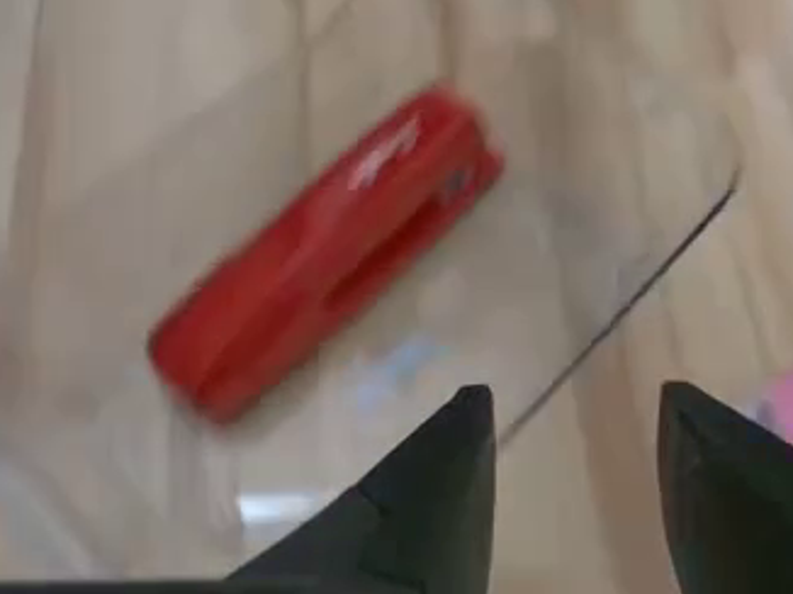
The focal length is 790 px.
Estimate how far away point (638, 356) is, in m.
0.362
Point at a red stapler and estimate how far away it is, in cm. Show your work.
Position in the image: (385, 200)
Endpoints: (176, 388), (478, 120)
Apparent size = sqrt((478 - 176)^2 + (388 - 120)^2) = 404 px
Physical size ≈ 16.2 cm
Depth = focal length * physical size / apparent size = 790 * 16.2 / 404 = 31.7 cm
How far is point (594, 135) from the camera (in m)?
0.409
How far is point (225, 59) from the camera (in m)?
0.410
